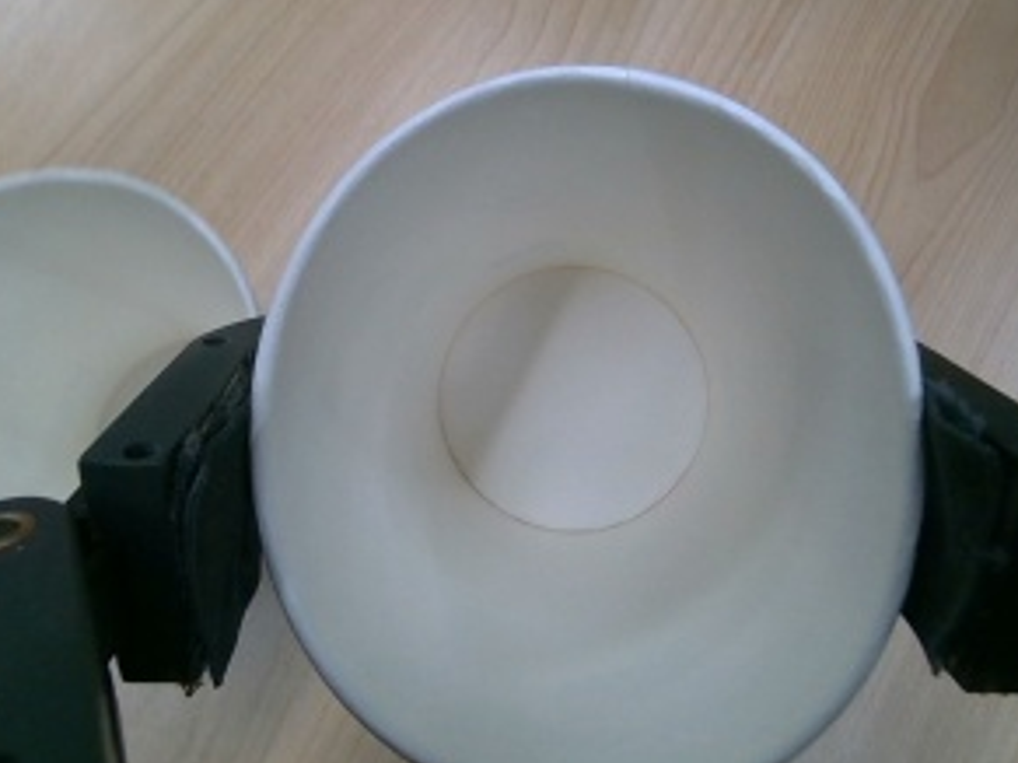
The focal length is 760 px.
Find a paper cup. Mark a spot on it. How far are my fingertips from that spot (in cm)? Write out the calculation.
Where the fingertips would meet: at (533, 408), depth ~ 11.4 cm
Paper cup: at (585, 411), depth ~ 13.5 cm
Forward = object depth - fingertip depth = 13.5 - 11.4 = 2.1 cm
Right of the fingertips ~ 1.1 cm
Down from the fingertips ~ 0.2 cm
Straight-line distance = sqrt(forward**2 + right**2 + down**2) = sqrt(2.1**2 + 1.1**2 + 0.2**2) = 2.4 cm
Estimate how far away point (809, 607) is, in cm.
8.7
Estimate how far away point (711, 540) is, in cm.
10.7
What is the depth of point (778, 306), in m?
0.098
